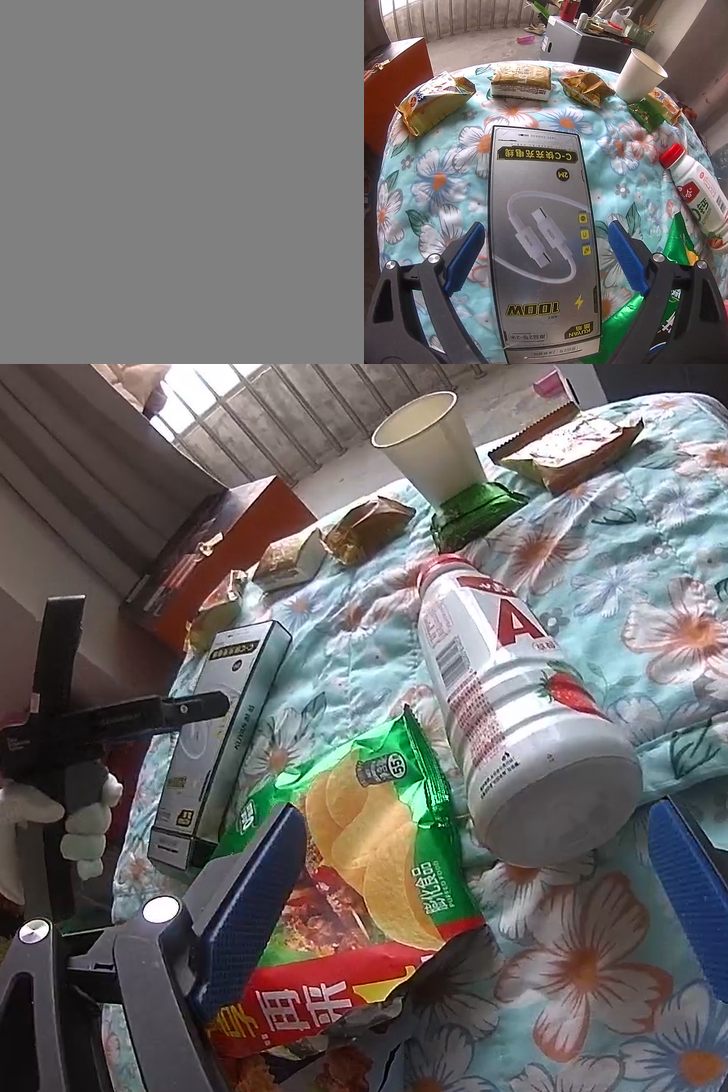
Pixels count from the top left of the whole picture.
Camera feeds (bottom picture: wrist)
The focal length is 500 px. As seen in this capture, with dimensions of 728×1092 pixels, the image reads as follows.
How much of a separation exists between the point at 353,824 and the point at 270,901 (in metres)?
0.142

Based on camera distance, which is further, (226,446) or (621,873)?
(226,446)

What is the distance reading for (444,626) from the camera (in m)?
0.230

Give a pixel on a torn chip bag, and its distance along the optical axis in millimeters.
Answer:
(371, 840), 238 millimeters

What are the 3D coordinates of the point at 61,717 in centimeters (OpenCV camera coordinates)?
(-19.0, -0.1, 27.2)

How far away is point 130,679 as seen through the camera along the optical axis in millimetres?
1333

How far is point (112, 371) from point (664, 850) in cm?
203.0

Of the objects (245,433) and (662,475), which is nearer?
(662,475)

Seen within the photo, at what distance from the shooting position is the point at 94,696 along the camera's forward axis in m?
1.321

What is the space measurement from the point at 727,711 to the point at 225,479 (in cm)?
259.6

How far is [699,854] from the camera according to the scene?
0.082 meters

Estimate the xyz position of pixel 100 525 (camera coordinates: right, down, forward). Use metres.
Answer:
(-0.810, -0.553, 1.248)

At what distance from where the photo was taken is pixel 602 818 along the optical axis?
0.546 feet

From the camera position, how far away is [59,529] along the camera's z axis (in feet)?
3.855

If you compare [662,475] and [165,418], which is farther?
[165,418]

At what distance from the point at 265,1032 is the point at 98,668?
51.11 inches

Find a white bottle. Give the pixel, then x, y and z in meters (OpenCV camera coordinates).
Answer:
(519, 726), at (0.052, 0.000, 0.162)

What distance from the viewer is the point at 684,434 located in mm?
254

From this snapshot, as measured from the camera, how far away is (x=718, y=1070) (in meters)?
0.115
